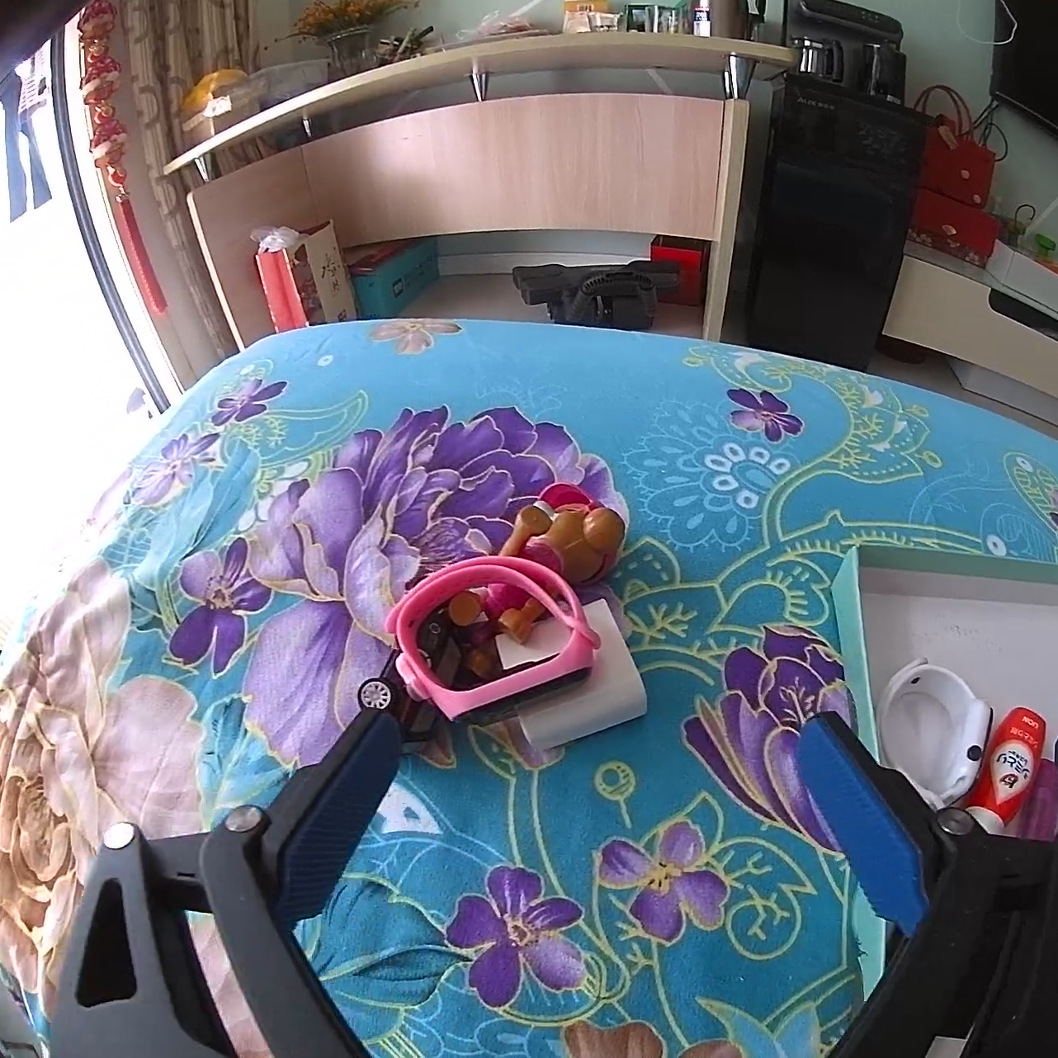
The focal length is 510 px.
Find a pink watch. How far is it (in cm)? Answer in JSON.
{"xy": [565, 668], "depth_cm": 14.6}
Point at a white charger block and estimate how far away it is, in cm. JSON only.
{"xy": [611, 698], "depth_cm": 16.0}
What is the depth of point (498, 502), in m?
0.241
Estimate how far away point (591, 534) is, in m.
0.189
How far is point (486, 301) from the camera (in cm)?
129.7
